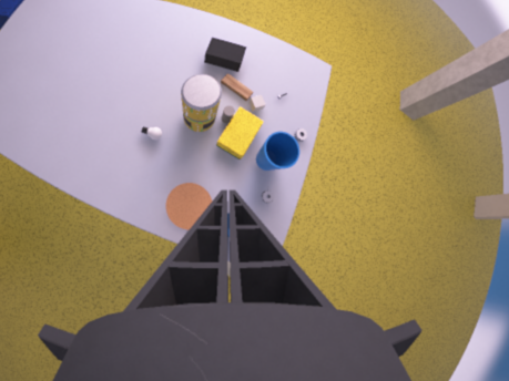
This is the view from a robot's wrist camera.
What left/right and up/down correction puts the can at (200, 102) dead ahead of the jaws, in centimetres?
Left 4.3 cm and up 7.0 cm.
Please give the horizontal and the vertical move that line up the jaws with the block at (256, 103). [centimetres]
Right 6.0 cm and up 6.9 cm.
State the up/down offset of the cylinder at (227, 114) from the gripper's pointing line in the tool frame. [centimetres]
Up 4.6 cm.
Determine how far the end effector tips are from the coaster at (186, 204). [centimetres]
29.3 cm.
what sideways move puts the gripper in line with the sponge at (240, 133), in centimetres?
Right 2.4 cm.
